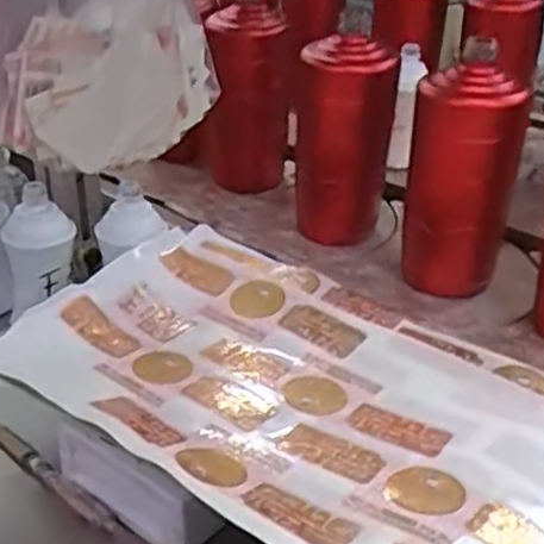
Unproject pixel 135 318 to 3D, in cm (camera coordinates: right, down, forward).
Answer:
(-9.9, 3.4, 56.7)

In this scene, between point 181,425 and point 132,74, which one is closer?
point 181,425

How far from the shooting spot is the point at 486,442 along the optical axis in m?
0.453

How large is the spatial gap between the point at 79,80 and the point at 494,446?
14.18 inches

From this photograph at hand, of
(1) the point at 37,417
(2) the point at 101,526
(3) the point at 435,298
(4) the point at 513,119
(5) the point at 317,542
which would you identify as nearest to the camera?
(5) the point at 317,542

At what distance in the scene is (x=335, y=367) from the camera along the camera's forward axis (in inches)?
20.43

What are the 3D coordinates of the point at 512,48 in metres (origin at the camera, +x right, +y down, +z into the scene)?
(0.252, -0.234, 0.857)

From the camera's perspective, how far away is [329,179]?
71.9cm

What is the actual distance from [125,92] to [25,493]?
28.6 centimetres

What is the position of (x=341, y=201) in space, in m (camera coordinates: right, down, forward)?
(0.062, -0.063, 0.726)

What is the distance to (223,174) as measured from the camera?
828mm

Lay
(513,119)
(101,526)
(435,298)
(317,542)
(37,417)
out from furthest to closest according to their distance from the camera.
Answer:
1. (435,298)
2. (513,119)
3. (37,417)
4. (101,526)
5. (317,542)

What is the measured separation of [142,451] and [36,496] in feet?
0.333

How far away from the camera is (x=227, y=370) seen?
0.516 metres

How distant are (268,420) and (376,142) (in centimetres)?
31.4

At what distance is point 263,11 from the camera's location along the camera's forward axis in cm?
75.8

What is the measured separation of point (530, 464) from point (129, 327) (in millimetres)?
281

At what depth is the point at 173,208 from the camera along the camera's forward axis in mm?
787

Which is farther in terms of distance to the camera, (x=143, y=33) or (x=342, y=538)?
(x=143, y=33)

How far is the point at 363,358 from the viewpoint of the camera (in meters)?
0.525

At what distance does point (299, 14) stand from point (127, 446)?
687mm

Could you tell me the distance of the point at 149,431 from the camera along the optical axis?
0.443 metres
